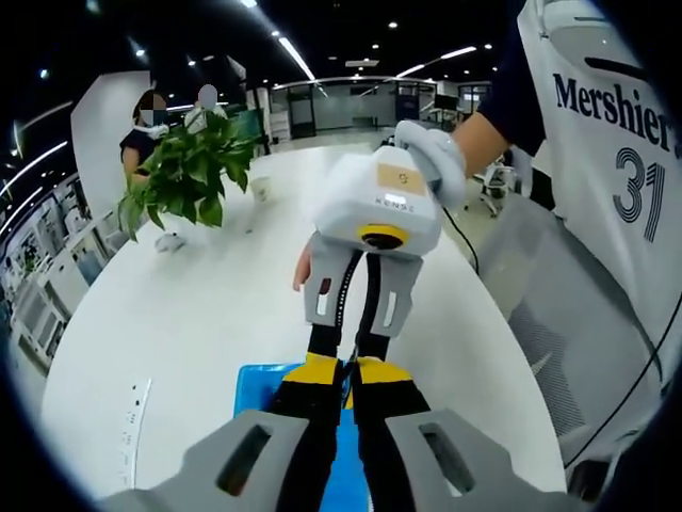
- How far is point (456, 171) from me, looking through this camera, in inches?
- Somewhere near 4.5 in.
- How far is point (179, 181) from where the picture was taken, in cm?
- It's roughly 36.9 cm from the lens.
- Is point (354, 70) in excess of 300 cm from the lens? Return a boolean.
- True
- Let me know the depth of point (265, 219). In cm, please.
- I'd say 60.9 cm.
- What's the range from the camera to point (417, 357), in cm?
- Point (417, 357) sits about 26.1 cm away.
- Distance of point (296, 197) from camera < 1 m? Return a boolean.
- True
